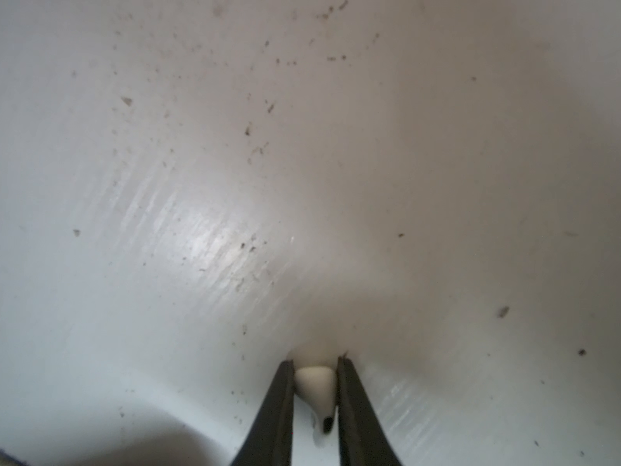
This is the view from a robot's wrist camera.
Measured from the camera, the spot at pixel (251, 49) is 3.0 inches away.
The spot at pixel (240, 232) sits 3.4 inches from the camera.
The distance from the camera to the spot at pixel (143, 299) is 3.6 inches.
